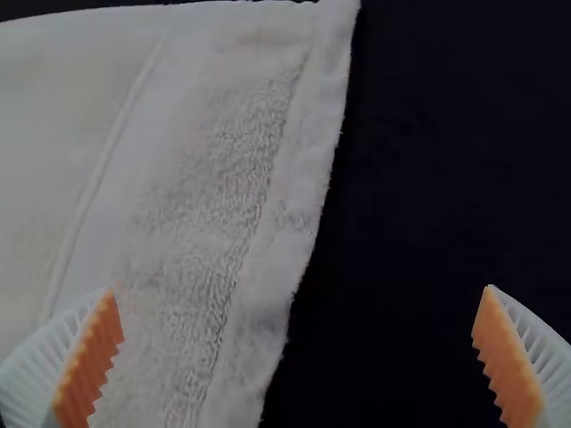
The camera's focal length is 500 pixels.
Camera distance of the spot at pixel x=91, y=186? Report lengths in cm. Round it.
19

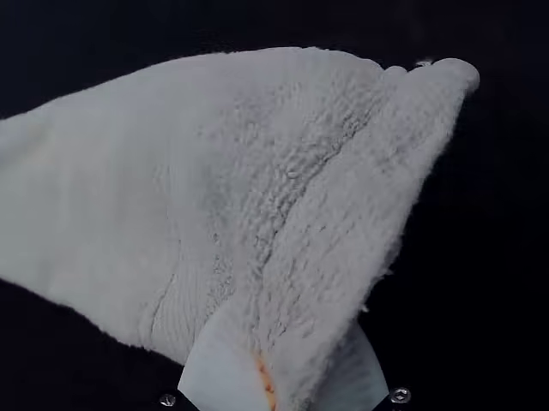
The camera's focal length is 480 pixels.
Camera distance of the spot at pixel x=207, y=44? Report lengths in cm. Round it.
26

